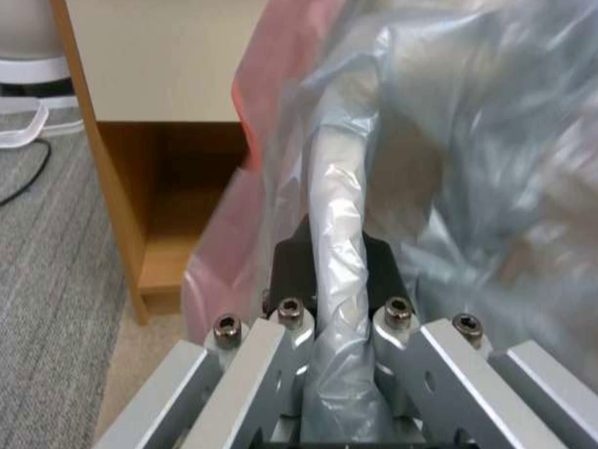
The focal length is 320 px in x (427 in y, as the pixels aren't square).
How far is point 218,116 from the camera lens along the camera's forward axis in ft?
1.204

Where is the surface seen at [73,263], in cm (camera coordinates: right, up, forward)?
(-41.5, -5.4, 57.6)

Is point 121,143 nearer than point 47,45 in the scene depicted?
Yes

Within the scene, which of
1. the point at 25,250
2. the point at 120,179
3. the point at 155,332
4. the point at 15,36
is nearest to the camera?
the point at 120,179

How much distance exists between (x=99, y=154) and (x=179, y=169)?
0.996ft

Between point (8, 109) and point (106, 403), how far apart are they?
75.3 cm

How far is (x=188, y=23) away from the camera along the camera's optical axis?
31.1 cm

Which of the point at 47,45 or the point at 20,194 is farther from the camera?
the point at 47,45

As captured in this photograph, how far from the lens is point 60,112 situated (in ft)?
2.812

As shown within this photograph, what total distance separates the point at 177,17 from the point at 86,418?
0.406 meters

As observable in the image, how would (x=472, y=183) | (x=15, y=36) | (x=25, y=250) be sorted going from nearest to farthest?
(x=472, y=183), (x=25, y=250), (x=15, y=36)

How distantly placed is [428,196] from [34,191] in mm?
819

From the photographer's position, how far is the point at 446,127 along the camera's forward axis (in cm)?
14.3

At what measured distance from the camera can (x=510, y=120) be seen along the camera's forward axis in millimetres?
146

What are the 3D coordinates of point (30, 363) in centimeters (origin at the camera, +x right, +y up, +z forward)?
(-39.6, -15.4, 46.1)

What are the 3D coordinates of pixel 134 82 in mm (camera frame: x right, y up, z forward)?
(-172, 111, 330)

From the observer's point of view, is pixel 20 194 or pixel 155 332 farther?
pixel 20 194

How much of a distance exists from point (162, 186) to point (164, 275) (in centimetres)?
18.3

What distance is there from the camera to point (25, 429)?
0.410m

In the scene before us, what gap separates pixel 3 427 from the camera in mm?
408

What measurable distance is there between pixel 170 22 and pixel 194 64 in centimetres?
3.6

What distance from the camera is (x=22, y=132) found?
0.752 m

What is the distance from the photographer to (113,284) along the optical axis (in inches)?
22.00
